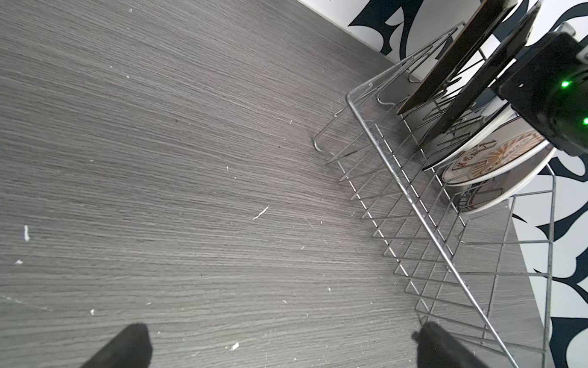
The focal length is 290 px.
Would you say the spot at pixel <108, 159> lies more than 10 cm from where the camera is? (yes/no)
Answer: Yes.
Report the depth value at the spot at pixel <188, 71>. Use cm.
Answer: 29.7
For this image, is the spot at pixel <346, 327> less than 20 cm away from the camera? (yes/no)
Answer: No.
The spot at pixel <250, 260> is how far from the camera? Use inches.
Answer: 11.0
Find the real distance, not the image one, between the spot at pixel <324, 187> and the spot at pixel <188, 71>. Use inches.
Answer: 8.0
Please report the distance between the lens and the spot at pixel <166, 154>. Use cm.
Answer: 25.8
